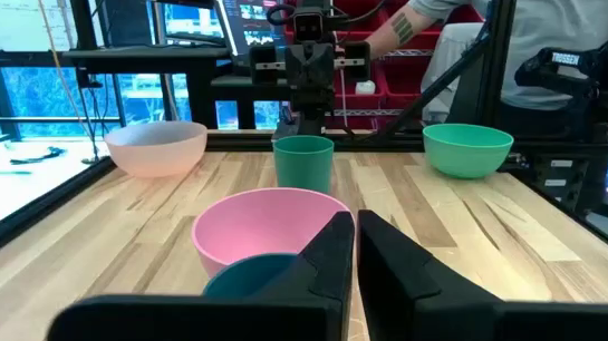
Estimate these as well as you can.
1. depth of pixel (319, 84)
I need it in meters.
around 0.589 m
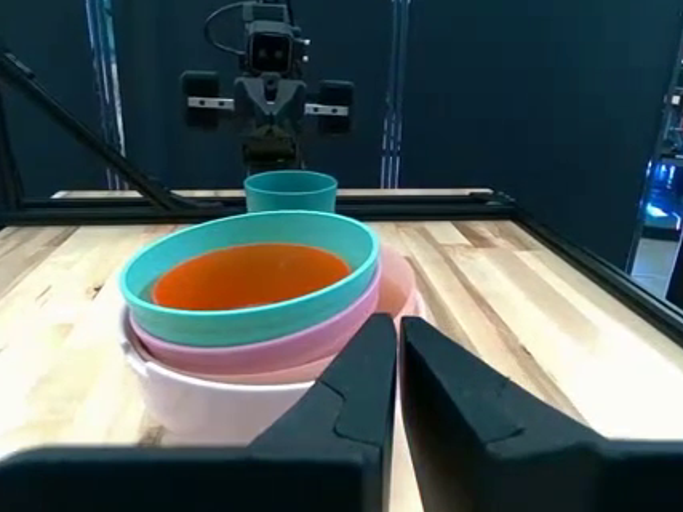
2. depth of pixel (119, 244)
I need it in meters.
around 0.664 m
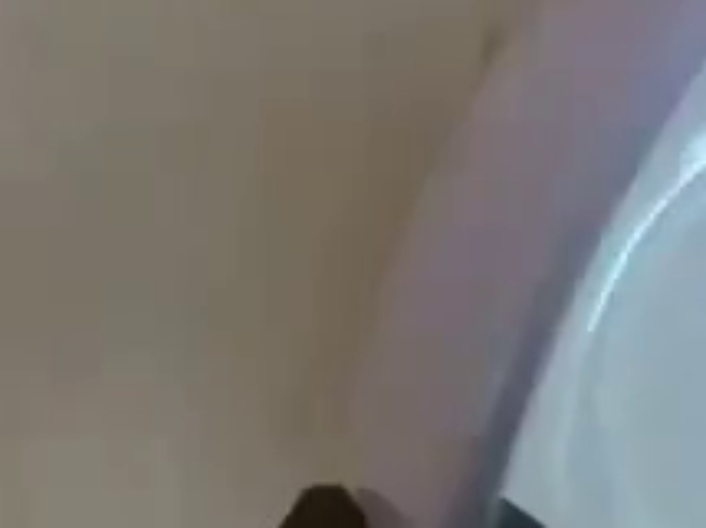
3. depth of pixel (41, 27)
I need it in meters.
around 0.156 m
